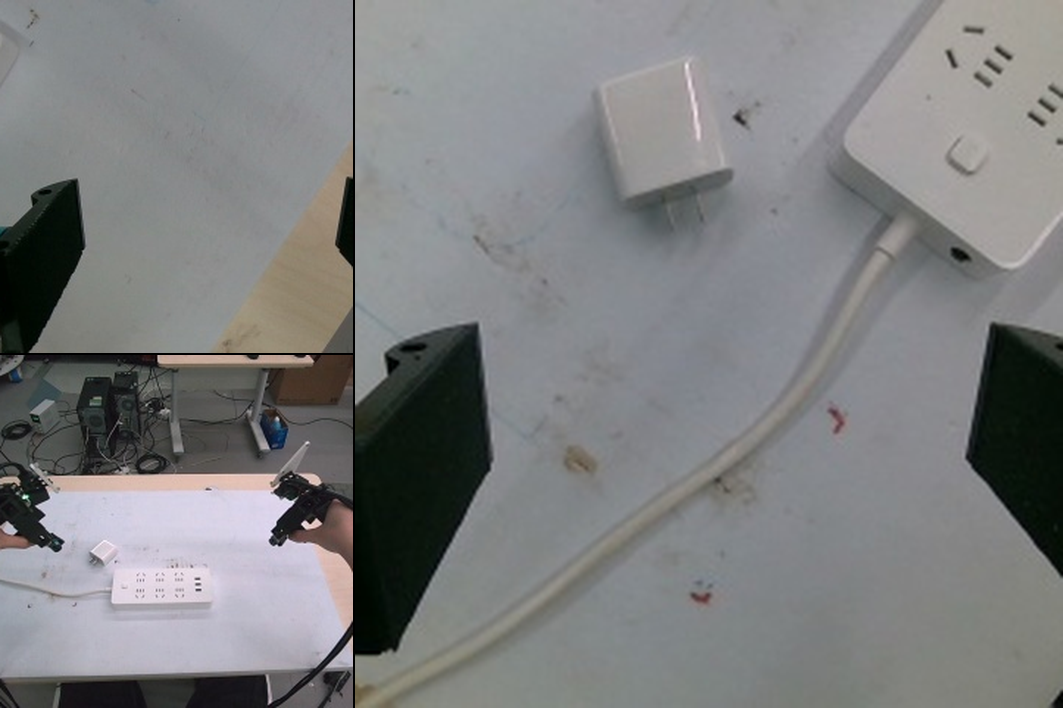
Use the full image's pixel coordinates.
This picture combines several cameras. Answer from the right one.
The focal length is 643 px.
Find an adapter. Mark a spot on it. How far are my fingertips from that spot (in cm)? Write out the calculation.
Where the fingertips would meet: at (728, 396), depth ≈ 11.4 cm
Adapter: at (663, 131), depth ≈ 25.0 cm
Ahead = object depth − fingertip depth = 25.0 − 11.4 = 13.6 cm
Right of the fingertips ≈ -1.4 cm
Down from the fingertips ≈ -9.5 cm
Straight-line distance = √(ahead² + right² + down²) = √(13.6² + (-1.4)² + (-9.5)²) = 16.6 cm
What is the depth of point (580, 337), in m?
0.280
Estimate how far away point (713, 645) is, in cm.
27.6
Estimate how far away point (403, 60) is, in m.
0.285
